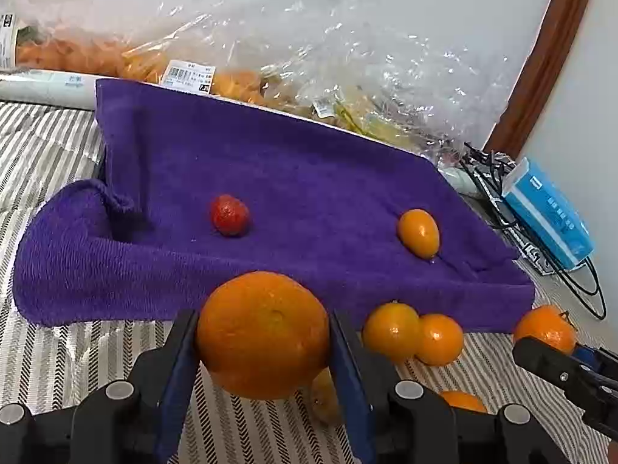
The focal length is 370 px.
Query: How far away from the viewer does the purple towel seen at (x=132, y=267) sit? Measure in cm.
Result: 15.3 centimeters
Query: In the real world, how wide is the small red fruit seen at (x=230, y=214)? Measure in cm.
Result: 2.4 centimeters
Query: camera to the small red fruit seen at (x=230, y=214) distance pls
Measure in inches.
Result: 8.9 inches
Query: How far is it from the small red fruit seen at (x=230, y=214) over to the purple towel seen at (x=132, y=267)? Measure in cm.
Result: 8.5 centimeters
